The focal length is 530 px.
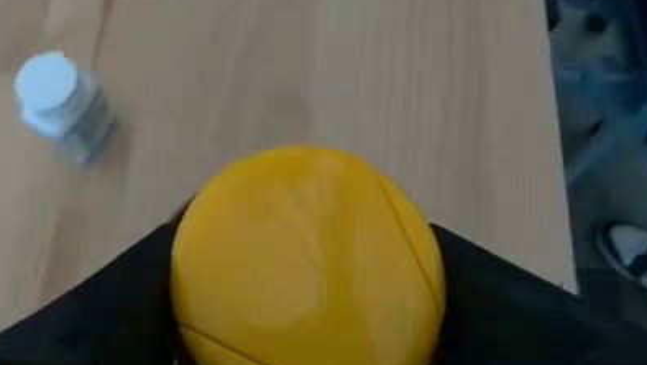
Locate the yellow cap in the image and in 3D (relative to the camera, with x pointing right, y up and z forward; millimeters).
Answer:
(306, 280), at (-3, -16, 90)

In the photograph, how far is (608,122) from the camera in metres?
1.23

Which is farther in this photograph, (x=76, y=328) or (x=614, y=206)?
(x=614, y=206)

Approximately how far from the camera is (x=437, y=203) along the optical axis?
251 mm

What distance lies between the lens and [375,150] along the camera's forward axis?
0.25 m

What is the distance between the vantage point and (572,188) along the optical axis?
4.292 feet

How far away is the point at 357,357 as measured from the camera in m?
0.09

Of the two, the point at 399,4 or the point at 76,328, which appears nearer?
the point at 76,328

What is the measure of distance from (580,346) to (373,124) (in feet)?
0.65

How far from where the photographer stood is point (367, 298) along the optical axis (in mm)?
90

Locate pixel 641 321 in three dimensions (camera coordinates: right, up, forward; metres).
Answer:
(0.672, -0.295, 1.243)

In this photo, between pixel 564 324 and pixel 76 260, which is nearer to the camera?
pixel 564 324

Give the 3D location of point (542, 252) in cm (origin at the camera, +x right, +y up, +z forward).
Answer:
(9.5, -3.0, 25.1)

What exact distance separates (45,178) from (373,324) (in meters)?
0.36

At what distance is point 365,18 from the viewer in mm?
274

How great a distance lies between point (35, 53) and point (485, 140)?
35.1 cm

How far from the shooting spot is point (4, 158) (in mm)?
375

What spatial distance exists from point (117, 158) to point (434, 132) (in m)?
0.24
